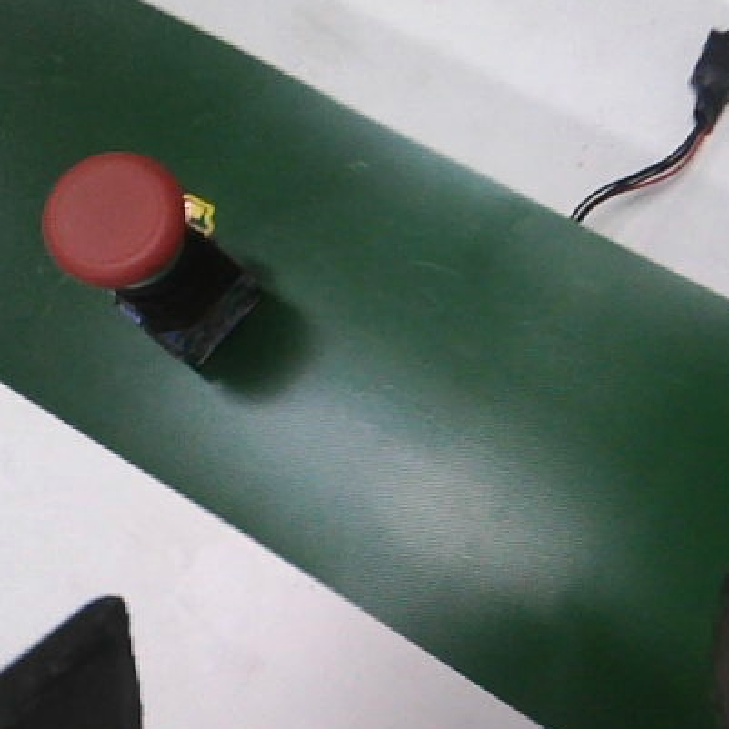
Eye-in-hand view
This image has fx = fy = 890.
(1) Do we move right or left to line up with the red button?
Solution: left
(2) Tell me how much farther the gripper must advance to line up with the red button.
Solution: 12.0 cm
(3) How far past the fingertips, in the pointing direction, is the black plug?
Solution: 29.4 cm
(4) How big a vertical shift, in the gripper frame, aims the gripper at the black plug?
Solution: up: 7.1 cm
